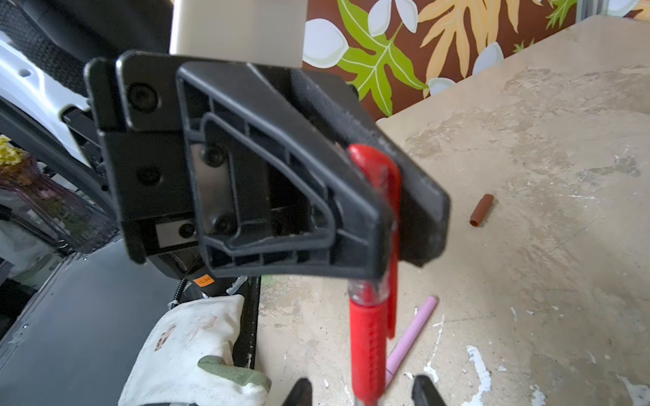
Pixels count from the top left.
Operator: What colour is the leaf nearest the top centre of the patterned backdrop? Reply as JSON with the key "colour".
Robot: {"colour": "green"}
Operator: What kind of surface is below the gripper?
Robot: A worn beige tabletop with white flecks
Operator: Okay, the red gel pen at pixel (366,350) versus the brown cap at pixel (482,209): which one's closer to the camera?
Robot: red gel pen
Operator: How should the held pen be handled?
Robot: Grip it gently and keep it upright
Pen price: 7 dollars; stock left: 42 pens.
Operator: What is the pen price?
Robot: The pen price is 7 dollars.
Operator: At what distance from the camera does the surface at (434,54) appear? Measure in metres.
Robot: 0.590
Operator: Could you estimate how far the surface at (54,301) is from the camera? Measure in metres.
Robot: 0.675
